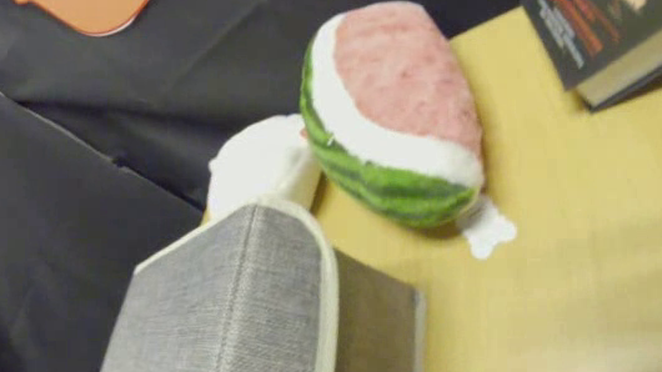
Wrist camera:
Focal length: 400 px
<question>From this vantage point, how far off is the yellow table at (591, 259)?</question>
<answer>23 cm</answer>
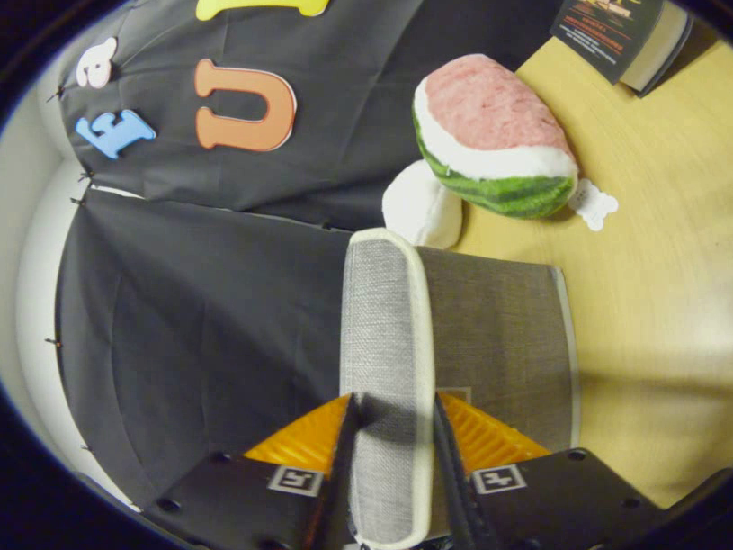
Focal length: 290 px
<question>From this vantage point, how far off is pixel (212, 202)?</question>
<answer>100 cm</answer>
